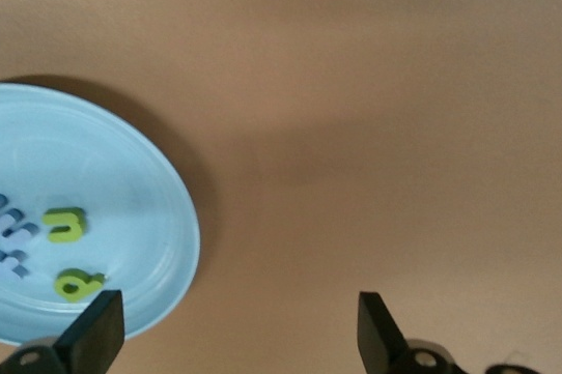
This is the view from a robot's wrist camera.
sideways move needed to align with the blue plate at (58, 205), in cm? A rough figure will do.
left 13

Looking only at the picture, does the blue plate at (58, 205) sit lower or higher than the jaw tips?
higher

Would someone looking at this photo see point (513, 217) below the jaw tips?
no

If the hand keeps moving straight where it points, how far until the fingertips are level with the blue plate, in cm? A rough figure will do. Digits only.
11

